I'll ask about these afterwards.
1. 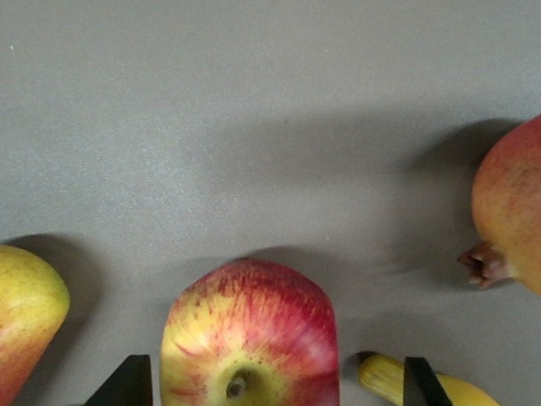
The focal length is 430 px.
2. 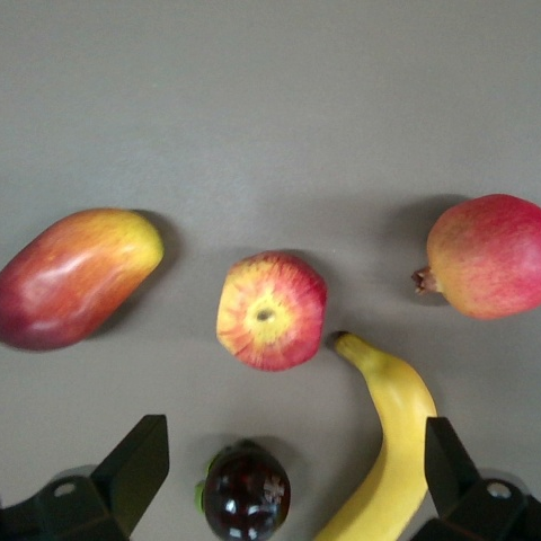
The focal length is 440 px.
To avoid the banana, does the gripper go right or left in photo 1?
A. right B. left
B
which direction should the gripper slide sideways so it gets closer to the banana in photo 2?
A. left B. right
B
